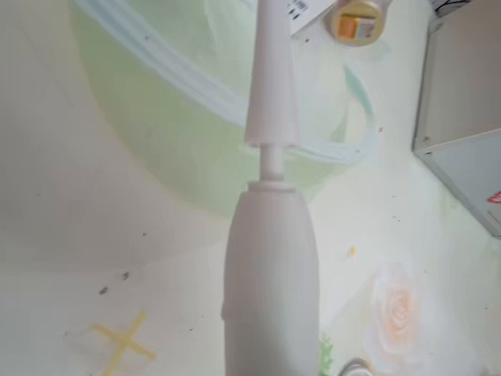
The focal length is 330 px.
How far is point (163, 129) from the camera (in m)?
0.173
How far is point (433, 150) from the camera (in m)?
0.323
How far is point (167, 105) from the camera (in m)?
0.175
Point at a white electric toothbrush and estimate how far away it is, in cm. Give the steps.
Position in the image: (285, 257)
Opposite edges: (227, 242), (315, 242)
Size in pixels = 315 − 227 = 88 px
Physical size ≈ 2.1 cm
Depth = focal length × physical size / size in pixels = 330 × 2.1 / 88 = 7.9 cm
